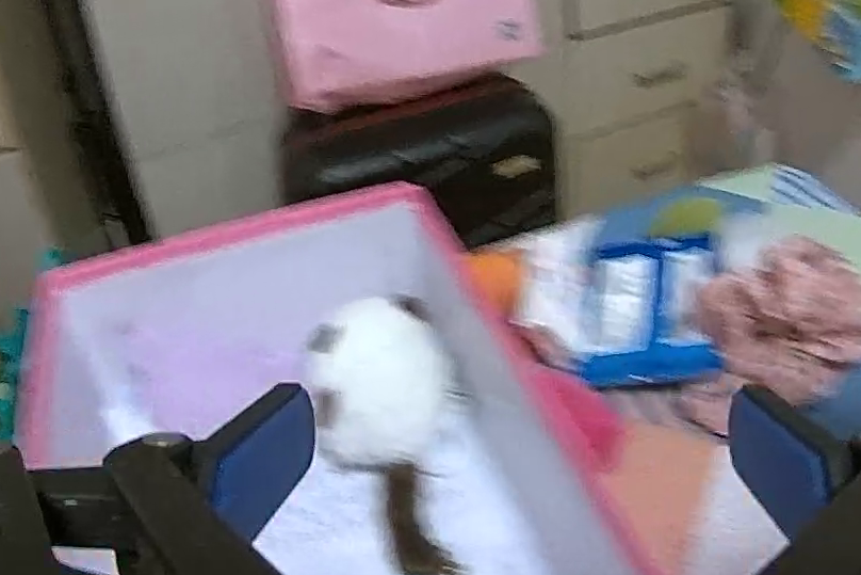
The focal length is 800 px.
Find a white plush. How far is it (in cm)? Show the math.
Pixel: (383, 368)
Opposite edges: (380, 298), (380, 467)
Apparent size = 467 - 298 = 169 px
Actual size ≈ 8.5 cm
Distance from the camera = focal length × actual size / apparent size = 800 × 8.5 / 169 = 40.2 cm
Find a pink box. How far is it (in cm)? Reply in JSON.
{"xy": [169, 334], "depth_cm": 40.9}
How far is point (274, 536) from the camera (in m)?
0.361
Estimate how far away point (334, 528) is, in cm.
36.5
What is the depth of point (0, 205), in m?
1.061
